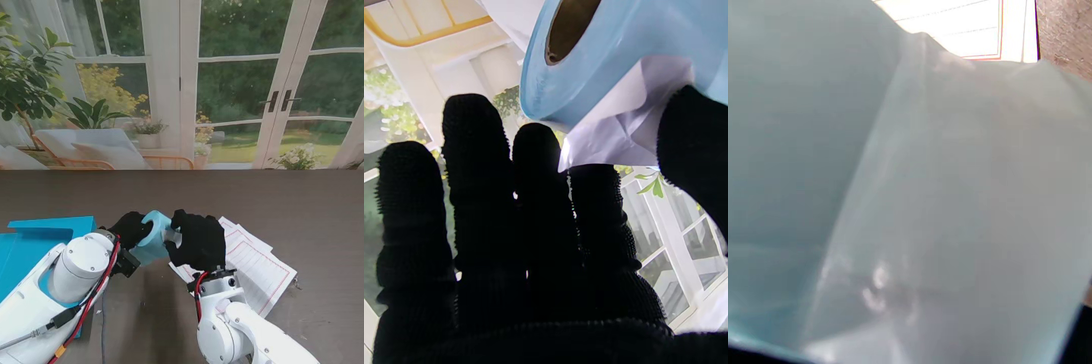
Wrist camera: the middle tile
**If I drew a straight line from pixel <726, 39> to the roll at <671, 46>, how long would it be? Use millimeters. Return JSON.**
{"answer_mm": 18}

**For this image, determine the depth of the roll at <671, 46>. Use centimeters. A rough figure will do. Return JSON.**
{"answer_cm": 8}

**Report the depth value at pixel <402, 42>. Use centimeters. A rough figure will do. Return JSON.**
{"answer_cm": 41}

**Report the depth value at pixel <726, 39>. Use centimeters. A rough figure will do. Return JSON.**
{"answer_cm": 8}

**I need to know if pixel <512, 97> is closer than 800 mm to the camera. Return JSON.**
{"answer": true}

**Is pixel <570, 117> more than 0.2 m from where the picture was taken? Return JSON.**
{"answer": false}

